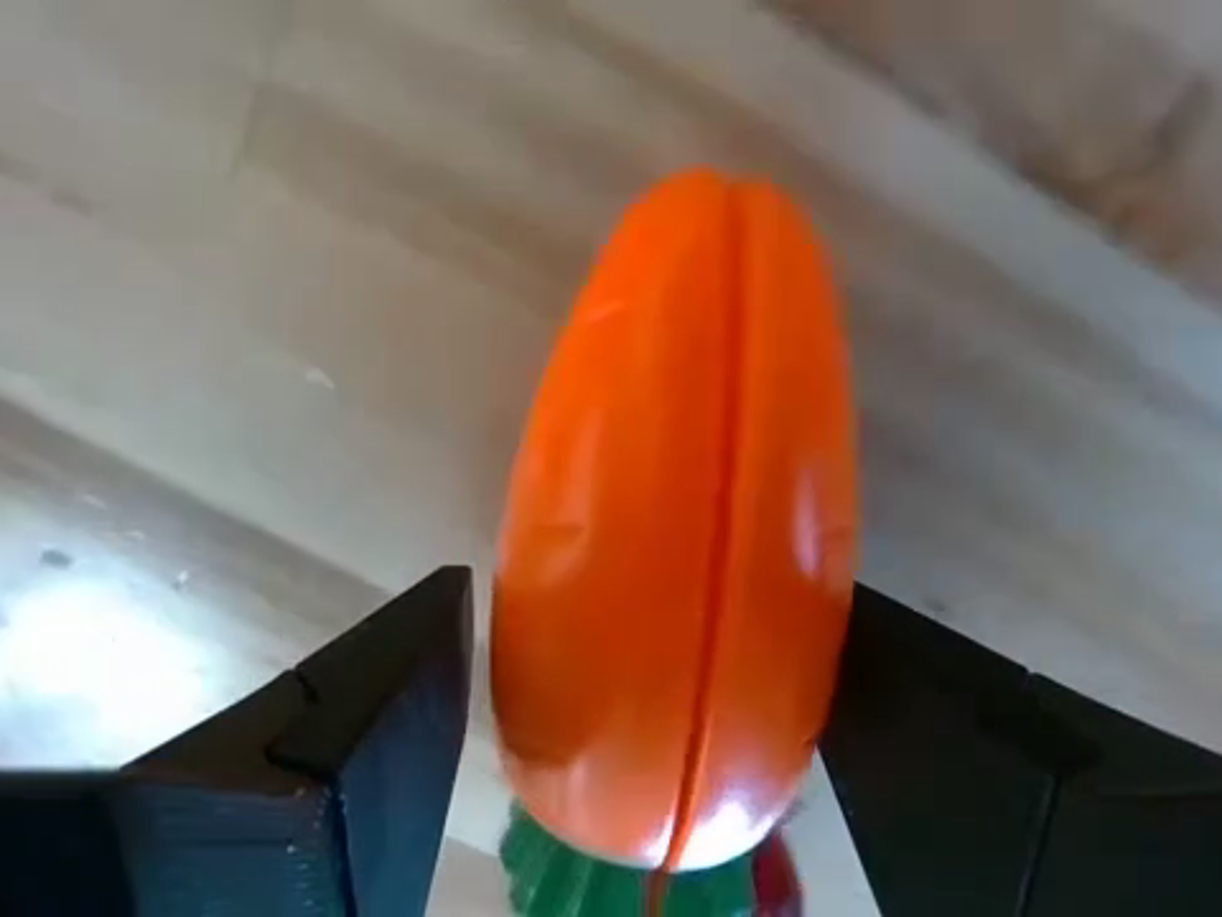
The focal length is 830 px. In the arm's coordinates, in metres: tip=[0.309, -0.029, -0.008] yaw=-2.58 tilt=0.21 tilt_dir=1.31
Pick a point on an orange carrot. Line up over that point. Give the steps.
Orange carrot: at (683, 510)
Going straight down, the gripper lands at: (650, 609)
Offset right in the image ≈ 0.004 m
Offset up in the image ≈ 0.029 m
Image right, in the arm's axes = (cos(yaw), sin(yaw)) = (cos(-2.58), sin(-2.58)) = (-0.846, -0.533)
Image up, in the arm's axes = (-sin(yaw), cos(yaw)) = (0.533, -0.846)
Move = offset right × image right + offset up × image up = 0.004 × (-0.846, -0.533) + 0.029 × (0.533, -0.846) = (0.012, -0.027) m
New position = tip + move = (0.309, -0.029) + (0.012, -0.027) = (0.321, -0.056) m
Distance to move = √(0.012² + (-0.027)²) = 0.030 m
Lined up before the move (within 0.02 m)? 0.030 ≥ 0.02, so no
